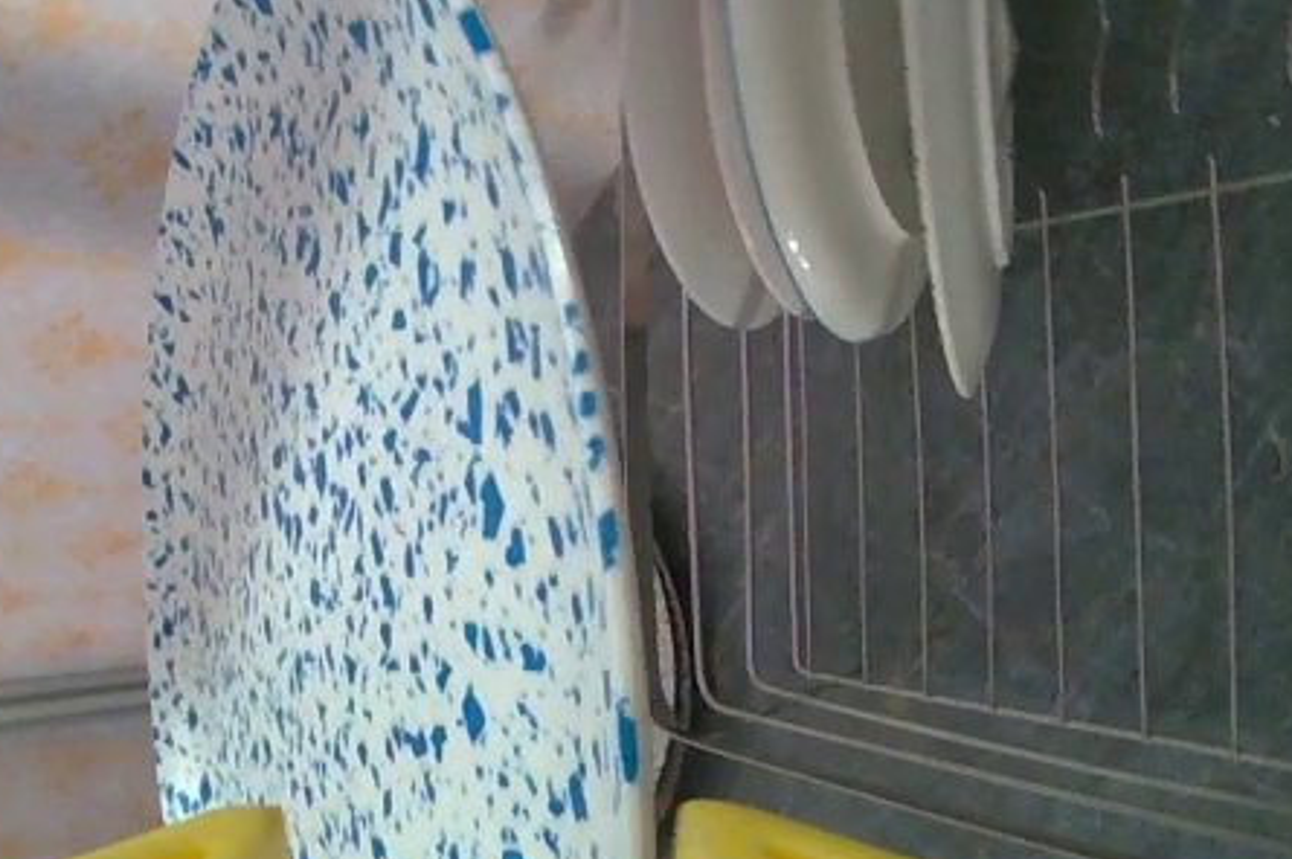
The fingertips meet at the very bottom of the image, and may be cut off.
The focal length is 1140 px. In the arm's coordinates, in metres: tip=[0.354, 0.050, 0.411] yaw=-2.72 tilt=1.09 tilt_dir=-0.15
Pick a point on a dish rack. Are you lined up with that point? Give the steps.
Dish rack: at (1069, 610)
Spot straight below the gripper: (619, 828)
Gap right in the picture ≈ -0.181 m (as if seen from straight overhead; perspective puts the point's pixel right of the landing spot)
Gap up in the picture ≈ -0.021 m (as if seen from straight overhead; perspective puts the point's pixel above the landing spot)
Picture right, in the arm's axes = (cos(yaw), sin(yaw)) = (cos(-2.72), sin(-2.72)) = (-0.912, -0.409)
Picture up, in the arm's axes = (-sin(yaw), cos(yaw)) = (0.409, -0.912)
Move = gap right × picture right + gap up × picture up = -0.181 × (-0.912, -0.409) + (-0.021) × (0.409, -0.912) = (0.156, 0.093) m
Target = tip + move = (0.354, 0.050) + (0.156, 0.093) = (0.510, 0.143) m
Distance to move = √(0.156² + 0.093²) = 0.182 m
Lined up (within 0.02 m)? 0.182 ≥ 0.02, so no
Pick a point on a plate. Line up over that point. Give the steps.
Plate: at (663, 74)
Spot straight below the gripper: (619, 828)
Gap right in the picture ≈ -0.220 m (as if seen from straight overhead; perspective puts the point's pixel right of the landing spot)
Gap up in the picture ≈ 0.176 m
Picture right, in the arm's axes = (cos(yaw), sin(yaw)) = (cos(-2.72), sin(-2.72)) = (-0.912, -0.409)
Picture up, in the arm's axes = (-sin(yaw), cos(yaw)) = (0.409, -0.912)
Move = gap right × picture right + gap up × picture up = -0.220 × (-0.912, -0.409) + 0.176 × (0.409, -0.912) = (0.273, -0.071) m
Target = tip + move = (0.354, 0.050) + (0.273, -0.071) = (0.627, -0.021) m
Distance to move = √(0.273² + (-0.071)²) = 0.282 m
Lined up before moving (within 0.02 m)? 0.282 ≥ 0.02, so no
